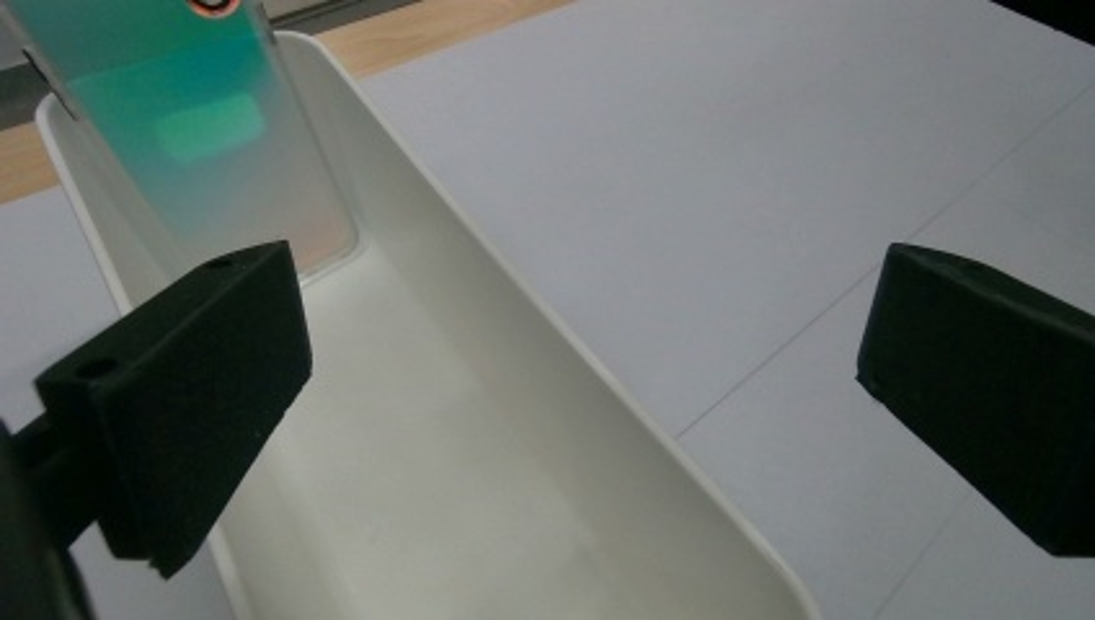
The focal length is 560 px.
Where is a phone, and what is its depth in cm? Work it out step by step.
Pixel: (166, 71)
Edge pixels: (119, 160), (281, 62)
Apparent span = √((281 − 119)² + (160 − 62)²) = 189 px
Real span ≈ 7.0 cm
Distance from the camera = focal length × real span ÷ apparent span = 560 × 7.0 ÷ 189 = 20.7 cm
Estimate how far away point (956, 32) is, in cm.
45.2
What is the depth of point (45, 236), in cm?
27.4
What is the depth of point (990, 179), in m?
0.35
